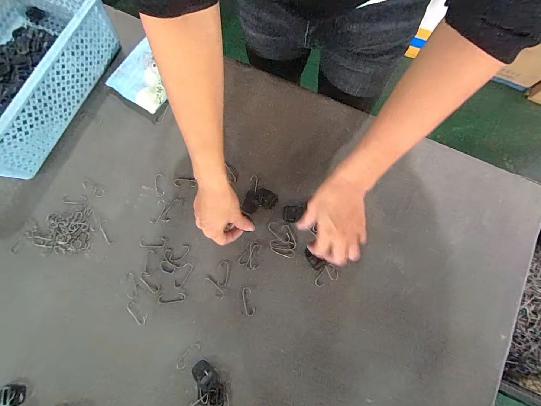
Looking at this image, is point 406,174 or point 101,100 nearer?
point 406,174

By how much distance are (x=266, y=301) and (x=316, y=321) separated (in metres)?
0.084

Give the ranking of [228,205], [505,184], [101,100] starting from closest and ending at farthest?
[228,205] → [505,184] → [101,100]

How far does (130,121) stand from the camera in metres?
0.499

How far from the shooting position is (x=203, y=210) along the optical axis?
1.199 ft

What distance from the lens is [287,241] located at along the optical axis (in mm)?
444

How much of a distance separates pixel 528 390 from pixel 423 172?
1.733 feet

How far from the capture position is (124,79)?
48.8 centimetres

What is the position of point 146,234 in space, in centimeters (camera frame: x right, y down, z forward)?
(-21.3, 5.4, 44.9)

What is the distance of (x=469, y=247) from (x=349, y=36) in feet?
1.301

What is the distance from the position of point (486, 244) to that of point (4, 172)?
0.797m

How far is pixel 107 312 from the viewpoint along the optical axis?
0.420m

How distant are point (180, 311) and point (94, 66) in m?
0.468

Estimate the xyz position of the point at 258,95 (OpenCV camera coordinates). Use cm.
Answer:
(-2.3, -20.1, 49.1)

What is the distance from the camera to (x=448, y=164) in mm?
467

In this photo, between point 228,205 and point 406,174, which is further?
point 406,174

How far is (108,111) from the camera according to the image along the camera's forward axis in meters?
0.505

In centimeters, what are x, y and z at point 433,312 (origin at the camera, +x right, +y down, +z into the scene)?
(26.3, 17.7, 42.4)

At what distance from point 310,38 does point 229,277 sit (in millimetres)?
408

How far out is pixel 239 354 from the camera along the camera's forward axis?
0.410 meters

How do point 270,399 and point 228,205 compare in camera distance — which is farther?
point 270,399

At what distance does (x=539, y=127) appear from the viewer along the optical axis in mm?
1245

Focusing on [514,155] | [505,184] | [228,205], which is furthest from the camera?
[514,155]
